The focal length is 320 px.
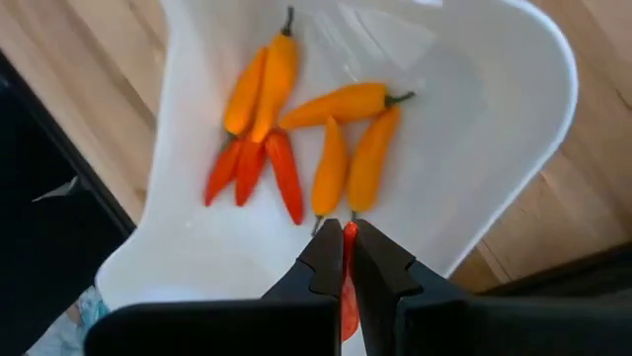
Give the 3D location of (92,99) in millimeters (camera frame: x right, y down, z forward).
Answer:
(-174, -61, 241)

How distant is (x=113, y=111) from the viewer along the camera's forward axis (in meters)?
0.237

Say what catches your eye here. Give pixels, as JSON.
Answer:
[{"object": "thin red stick", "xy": [348, 267]}]

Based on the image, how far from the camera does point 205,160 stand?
0.199 metres

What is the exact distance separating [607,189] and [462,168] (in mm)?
60

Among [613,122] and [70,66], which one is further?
[70,66]

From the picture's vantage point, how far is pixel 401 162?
0.552 ft

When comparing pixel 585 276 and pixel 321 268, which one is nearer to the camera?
pixel 321 268

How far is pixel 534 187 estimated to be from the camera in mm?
150

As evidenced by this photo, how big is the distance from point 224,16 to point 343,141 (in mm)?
98

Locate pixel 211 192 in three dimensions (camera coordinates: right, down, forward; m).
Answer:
(-0.072, 0.009, 0.212)

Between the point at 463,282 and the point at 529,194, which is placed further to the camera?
the point at 463,282

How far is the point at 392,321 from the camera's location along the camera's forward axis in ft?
0.208

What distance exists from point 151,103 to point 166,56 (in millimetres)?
36

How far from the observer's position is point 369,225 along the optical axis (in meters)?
0.099

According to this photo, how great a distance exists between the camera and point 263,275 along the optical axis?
0.751 feet

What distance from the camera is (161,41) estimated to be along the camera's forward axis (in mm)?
201
